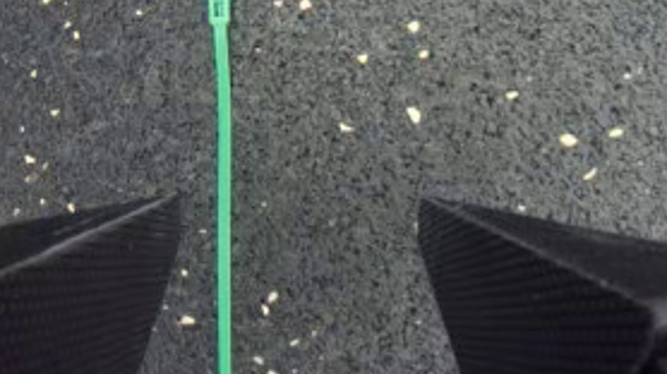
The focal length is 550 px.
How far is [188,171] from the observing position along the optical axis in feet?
0.699

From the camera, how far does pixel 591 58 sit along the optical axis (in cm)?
18.5

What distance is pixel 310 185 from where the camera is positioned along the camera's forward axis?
205 millimetres

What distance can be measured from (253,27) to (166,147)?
60 mm

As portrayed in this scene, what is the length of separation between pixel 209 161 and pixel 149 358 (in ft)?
0.305

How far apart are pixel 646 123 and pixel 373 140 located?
4.19 inches

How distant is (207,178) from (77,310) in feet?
0.461

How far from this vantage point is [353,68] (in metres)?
0.200

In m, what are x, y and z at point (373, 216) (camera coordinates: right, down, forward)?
(0.015, 0.011, 0.203)

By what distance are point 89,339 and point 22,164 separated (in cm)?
18.6

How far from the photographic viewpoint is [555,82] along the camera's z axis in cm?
18.8

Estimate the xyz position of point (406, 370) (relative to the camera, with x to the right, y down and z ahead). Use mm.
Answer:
(29, 73, 205)

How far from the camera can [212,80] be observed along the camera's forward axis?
0.209 m

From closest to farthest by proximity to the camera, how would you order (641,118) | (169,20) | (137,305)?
1. (137,305)
2. (641,118)
3. (169,20)

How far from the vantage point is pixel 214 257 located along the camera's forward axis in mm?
214

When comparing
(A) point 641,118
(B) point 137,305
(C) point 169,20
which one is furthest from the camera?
(C) point 169,20

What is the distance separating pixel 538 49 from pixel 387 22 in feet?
0.191

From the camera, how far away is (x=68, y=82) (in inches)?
8.66

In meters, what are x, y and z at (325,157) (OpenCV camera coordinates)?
(-0.003, -0.011, 0.204)

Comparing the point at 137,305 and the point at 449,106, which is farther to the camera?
the point at 449,106

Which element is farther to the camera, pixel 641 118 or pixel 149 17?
pixel 149 17

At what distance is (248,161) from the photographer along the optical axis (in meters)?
0.209
